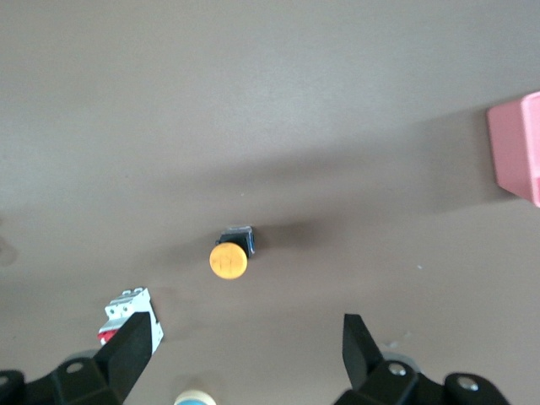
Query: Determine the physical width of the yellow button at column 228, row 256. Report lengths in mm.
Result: 39
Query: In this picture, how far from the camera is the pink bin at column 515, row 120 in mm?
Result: 310
